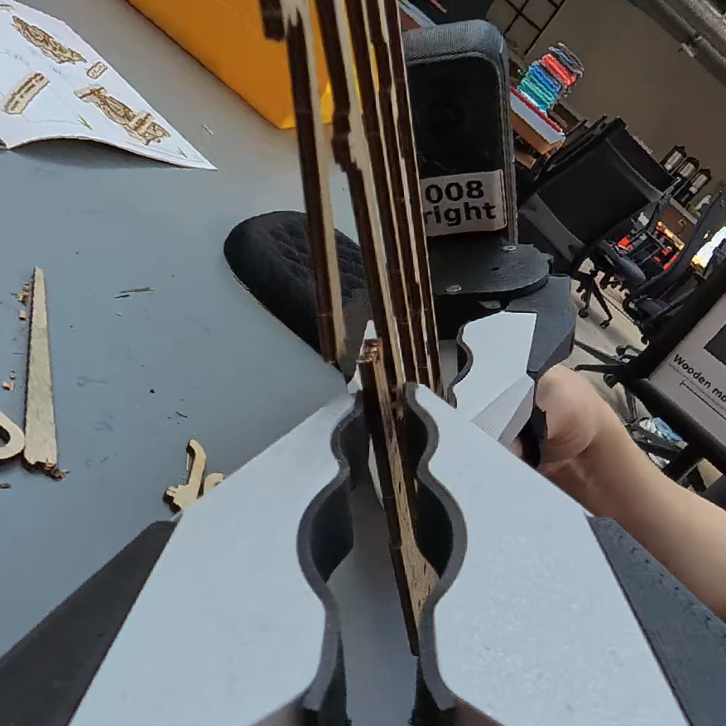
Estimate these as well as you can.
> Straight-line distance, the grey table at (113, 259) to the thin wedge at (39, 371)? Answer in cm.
9.2 centimeters
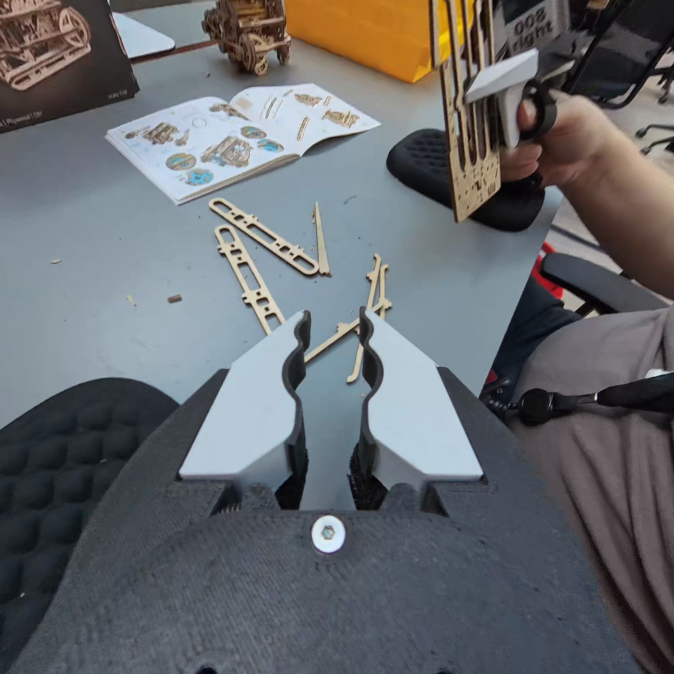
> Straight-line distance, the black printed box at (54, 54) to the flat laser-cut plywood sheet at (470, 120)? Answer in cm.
40.2 centimeters
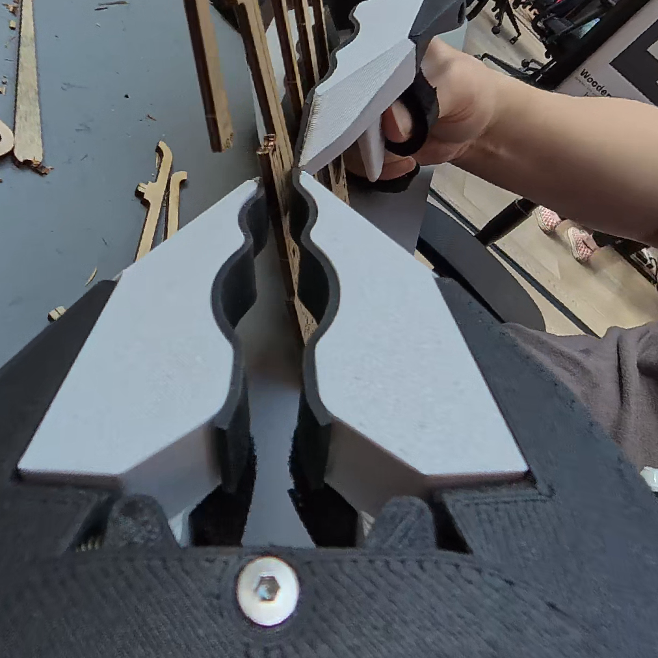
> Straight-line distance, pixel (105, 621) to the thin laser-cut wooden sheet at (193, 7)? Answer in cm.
9.0 centimeters
